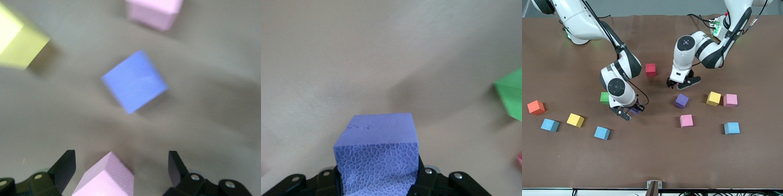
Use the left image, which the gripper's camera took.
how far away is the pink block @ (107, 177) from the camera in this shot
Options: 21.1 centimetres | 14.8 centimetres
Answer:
21.1 centimetres
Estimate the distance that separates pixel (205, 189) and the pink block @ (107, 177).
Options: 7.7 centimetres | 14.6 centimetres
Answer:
14.6 centimetres
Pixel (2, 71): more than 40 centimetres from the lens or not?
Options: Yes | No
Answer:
No
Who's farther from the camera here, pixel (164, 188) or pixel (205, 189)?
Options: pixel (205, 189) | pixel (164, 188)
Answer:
pixel (164, 188)
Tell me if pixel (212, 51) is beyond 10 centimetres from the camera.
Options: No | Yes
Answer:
Yes
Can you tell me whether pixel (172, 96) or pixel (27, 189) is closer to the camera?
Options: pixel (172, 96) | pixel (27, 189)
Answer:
pixel (27, 189)
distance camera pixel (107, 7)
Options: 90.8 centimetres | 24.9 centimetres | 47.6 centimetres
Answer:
24.9 centimetres
